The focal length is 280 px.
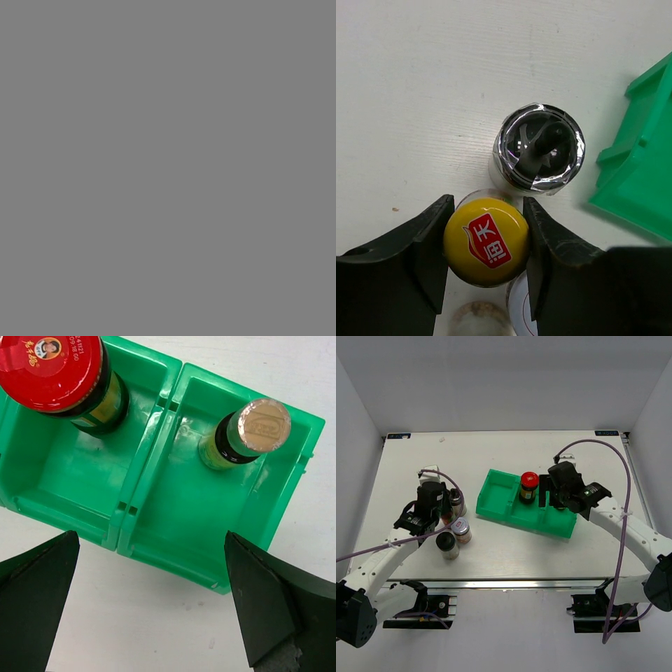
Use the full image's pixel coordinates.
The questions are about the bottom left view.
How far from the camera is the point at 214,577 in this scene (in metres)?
0.27

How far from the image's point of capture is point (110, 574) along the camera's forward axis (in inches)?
12.33

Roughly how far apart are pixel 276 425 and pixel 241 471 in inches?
6.07

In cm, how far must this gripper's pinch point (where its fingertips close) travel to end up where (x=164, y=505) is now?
15.2

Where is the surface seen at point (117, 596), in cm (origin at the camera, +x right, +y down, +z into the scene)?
(-5.8, 10.7, 31.6)

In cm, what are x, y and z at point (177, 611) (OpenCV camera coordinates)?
(1.1, 12.5, 31.7)

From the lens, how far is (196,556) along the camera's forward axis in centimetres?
29.2

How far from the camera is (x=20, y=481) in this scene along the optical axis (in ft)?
0.85

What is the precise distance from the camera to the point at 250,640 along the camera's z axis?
0.353 feet

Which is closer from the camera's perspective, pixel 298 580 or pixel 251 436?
pixel 298 580

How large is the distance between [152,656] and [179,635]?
0.143 feet

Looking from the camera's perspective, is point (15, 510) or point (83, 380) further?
point (15, 510)

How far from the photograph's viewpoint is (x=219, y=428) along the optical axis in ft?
0.61

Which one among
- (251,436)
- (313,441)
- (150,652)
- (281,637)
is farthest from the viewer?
(150,652)

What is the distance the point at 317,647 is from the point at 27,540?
0.32 m

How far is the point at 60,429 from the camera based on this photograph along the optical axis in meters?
0.29

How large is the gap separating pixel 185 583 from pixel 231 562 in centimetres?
18.8

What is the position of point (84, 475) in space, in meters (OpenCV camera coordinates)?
(-0.091, -0.031, 0.298)

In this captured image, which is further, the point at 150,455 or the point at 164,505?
the point at 164,505

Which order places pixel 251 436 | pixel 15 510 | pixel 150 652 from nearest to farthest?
pixel 251 436, pixel 15 510, pixel 150 652

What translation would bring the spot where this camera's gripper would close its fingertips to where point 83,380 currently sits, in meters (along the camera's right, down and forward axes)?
(-0.040, -0.091, 0.010)

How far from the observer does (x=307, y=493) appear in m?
0.30

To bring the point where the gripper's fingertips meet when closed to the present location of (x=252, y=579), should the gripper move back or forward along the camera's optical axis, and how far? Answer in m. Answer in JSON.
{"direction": "back", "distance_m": 0.043}

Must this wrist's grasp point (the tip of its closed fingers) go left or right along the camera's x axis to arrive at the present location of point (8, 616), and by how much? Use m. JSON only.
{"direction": "left", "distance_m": 0.039}

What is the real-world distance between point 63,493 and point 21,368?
0.16 meters

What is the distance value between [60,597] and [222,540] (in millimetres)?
209

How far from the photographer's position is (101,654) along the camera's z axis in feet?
1.07
